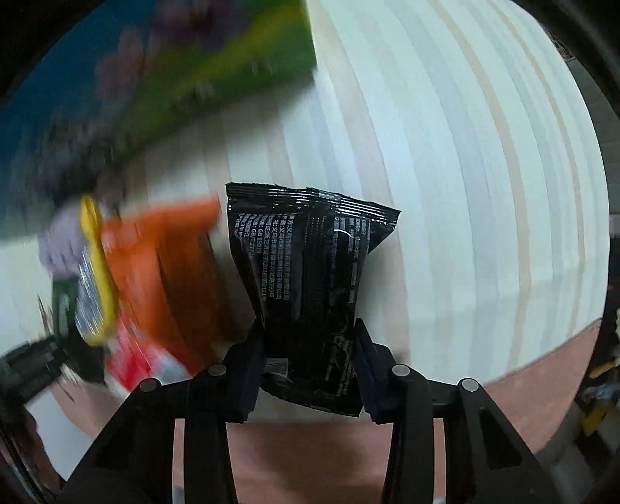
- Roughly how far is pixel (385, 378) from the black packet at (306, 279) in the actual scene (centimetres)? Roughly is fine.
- 5 cm
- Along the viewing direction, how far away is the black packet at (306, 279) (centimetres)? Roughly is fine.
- 9 cm
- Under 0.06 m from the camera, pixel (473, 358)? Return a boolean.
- false
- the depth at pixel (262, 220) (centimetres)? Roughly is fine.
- 9 cm
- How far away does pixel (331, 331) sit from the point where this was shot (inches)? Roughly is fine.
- 4 in
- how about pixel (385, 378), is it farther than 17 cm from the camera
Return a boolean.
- false
